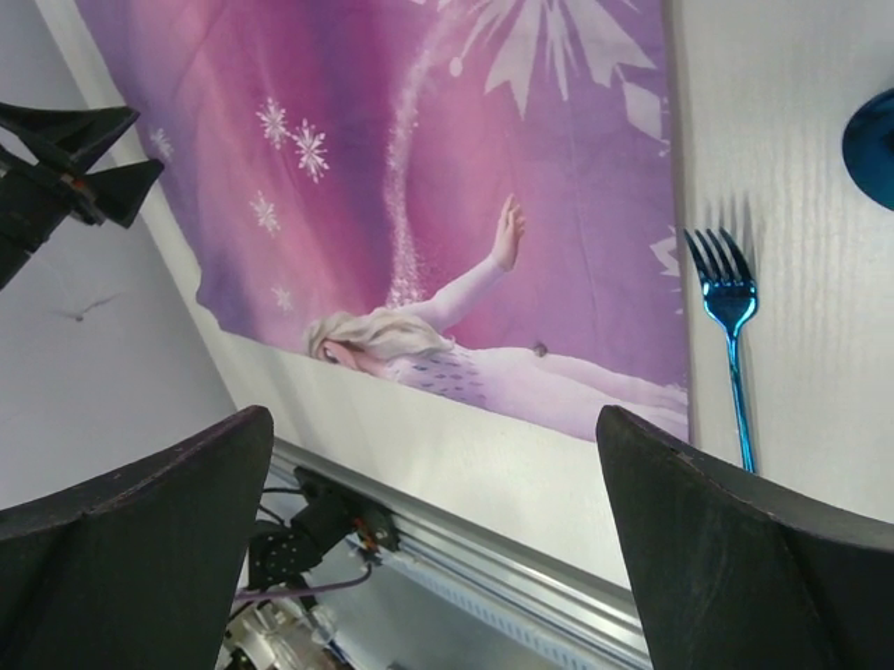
Operator: which way from the glossy blue utensil handle @ column 731, row 335 is the gripper in the image, left or right?
Robot: left
Operator: Is the gripper located right or left of the slim blue utensil @ column 721, row 265 in the camera view?
Robot: left
